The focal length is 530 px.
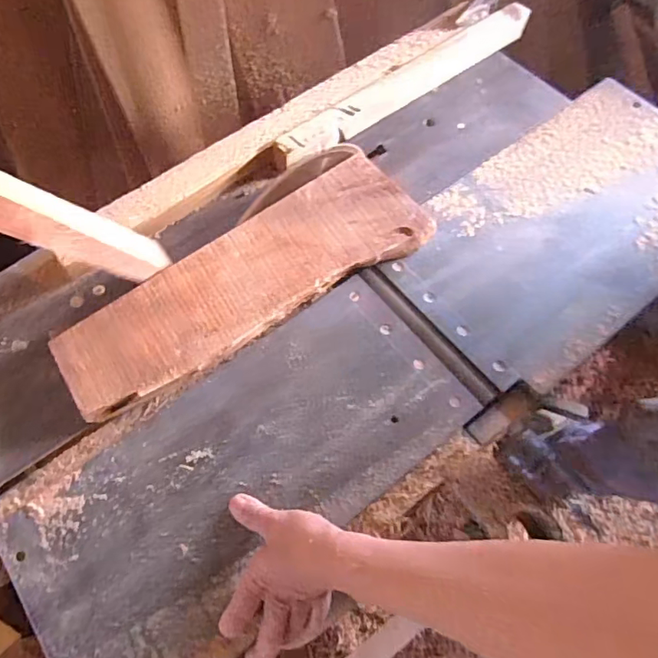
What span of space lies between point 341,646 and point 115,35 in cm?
108.8

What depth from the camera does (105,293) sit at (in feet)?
2.014

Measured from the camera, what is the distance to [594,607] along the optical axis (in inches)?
12.58

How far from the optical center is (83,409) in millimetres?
531

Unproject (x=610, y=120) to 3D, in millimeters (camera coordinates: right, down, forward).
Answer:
(384, -294, 787)

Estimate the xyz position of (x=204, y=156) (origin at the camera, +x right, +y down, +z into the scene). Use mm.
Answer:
(-165, -226, 655)

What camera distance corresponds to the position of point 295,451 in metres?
0.563

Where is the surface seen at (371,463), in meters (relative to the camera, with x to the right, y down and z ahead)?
(0.038, 0.137, 0.569)

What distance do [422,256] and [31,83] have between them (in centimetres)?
64.7

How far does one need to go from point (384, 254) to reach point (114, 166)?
52.8 cm

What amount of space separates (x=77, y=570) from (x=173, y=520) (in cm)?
10.0

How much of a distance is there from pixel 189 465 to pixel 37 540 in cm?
16.5

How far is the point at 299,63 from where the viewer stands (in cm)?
85.9

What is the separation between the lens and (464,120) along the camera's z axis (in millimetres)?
766

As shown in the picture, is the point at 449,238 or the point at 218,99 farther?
the point at 218,99

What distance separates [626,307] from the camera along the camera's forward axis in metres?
0.671

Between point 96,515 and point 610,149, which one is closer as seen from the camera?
point 96,515

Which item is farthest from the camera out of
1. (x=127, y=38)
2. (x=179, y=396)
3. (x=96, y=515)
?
(x=127, y=38)

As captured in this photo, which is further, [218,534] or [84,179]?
[84,179]

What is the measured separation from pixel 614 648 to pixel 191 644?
0.349 m

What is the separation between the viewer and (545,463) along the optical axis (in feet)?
1.987

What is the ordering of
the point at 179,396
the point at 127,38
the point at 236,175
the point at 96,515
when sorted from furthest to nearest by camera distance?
the point at 127,38, the point at 236,175, the point at 179,396, the point at 96,515

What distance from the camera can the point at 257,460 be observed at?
0.557 metres
